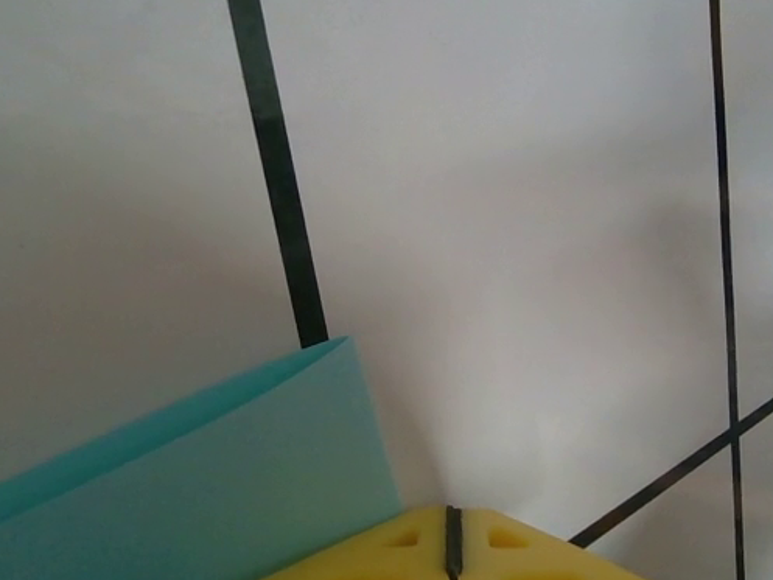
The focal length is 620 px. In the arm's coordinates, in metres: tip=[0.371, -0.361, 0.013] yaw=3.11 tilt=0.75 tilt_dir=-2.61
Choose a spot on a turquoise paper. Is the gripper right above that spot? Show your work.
Turquoise paper: pixel (90, 560)
Going straight down, the gripper lands at: (442, 531)
Error right in the image ~ -0.048 m
Error up in the image ~ 0.012 m, ignoring height (the point only appears below the landing spot because of the viewpoint)
Image right, in the arm's axes = (cos(yaw), sin(yaw)) = (cos(3.11), sin(3.11)) = (-1.000, 0.032)
Image up, in the arm's axes = (-sin(yaw), cos(yaw)) = (-0.032, -1.000)
Move = error right * image right + error up * image up = -0.048 * (-1.000, 0.032) + 0.012 * (-0.032, -1.000) = (0.048, -0.014) m
Goal = tip + move = (0.371, -0.361) + (0.048, -0.014) = (0.419, -0.375) m
Length of the move = sqrt(0.048**2 + (-0.014)**2) = 0.050 m
Lined up (within 0.02 m)? 0.050 >= 0.02, so no
